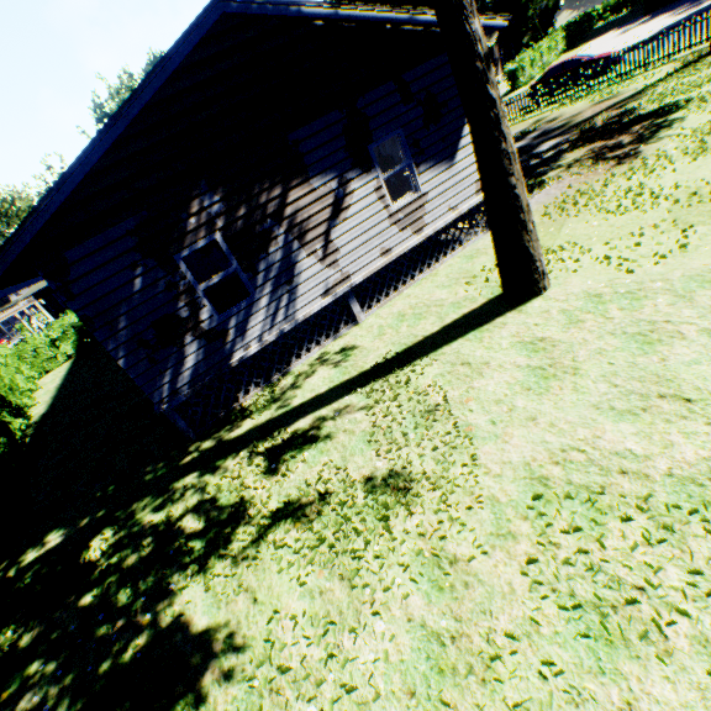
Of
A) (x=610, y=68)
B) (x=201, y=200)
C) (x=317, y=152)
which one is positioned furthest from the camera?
(x=610, y=68)

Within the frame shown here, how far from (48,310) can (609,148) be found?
54.9 metres

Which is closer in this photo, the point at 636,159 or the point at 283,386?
the point at 283,386

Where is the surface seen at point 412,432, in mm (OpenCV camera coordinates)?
(884, 1204, 6097)

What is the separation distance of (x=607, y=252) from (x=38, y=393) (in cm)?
2584

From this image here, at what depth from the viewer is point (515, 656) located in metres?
3.32

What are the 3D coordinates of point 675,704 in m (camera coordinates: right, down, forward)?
(2.23, 2.44, 2.74)

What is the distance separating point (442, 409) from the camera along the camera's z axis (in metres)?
6.17

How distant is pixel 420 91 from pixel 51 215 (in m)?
8.19

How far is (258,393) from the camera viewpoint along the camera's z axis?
948cm

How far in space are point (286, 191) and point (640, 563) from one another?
8.42m

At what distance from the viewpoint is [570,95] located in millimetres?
22542

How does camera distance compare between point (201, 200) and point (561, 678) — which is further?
point (201, 200)

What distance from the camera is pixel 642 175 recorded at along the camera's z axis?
1014cm

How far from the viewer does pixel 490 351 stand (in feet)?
22.8

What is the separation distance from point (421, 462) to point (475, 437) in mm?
825

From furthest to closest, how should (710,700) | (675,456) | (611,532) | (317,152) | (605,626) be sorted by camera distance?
(317,152) → (675,456) → (611,532) → (605,626) → (710,700)

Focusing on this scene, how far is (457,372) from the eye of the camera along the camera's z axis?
687cm

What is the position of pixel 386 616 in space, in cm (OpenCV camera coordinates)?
(32, 270, 401)

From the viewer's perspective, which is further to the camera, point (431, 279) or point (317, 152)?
point (431, 279)

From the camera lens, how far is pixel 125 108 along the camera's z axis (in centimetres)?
648

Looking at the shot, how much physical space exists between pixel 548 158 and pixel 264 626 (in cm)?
1708

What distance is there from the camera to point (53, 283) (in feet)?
23.1
